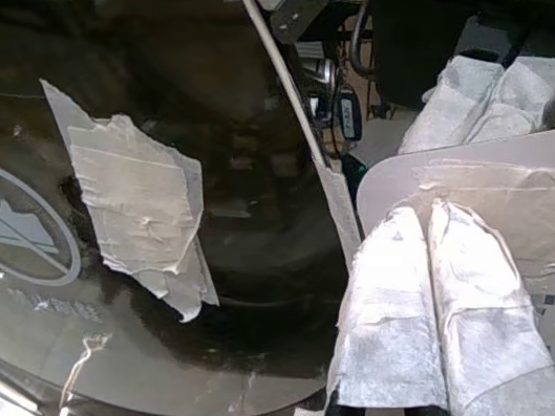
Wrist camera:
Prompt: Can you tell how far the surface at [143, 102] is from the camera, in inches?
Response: I'd estimate 6.3 in.

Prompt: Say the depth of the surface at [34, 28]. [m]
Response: Maybe 0.159 m.

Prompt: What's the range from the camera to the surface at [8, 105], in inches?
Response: Roughly 7.0 in from the viewpoint.

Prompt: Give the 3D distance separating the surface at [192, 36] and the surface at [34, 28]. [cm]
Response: Roughly 3.9 cm in a straight line.

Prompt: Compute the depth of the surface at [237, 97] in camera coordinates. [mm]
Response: The surface at [237, 97] sits about 149 mm away.

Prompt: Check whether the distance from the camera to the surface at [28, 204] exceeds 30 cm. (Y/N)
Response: N

